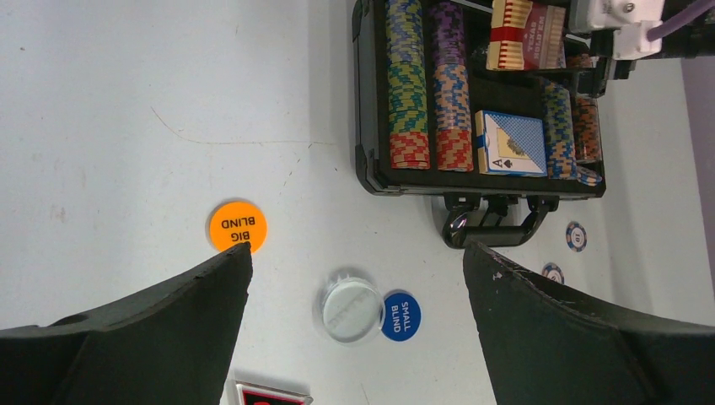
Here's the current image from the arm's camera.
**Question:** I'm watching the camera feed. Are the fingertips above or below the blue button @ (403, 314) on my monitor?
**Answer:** above

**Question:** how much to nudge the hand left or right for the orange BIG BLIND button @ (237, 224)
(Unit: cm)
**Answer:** left: 10.7 centimetres

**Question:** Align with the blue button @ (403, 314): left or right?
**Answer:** right

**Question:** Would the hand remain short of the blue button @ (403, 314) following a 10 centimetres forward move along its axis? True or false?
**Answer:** false

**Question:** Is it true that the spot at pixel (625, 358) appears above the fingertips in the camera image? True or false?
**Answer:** false

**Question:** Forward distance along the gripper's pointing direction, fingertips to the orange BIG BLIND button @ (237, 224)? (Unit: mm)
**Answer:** 111 millimetres

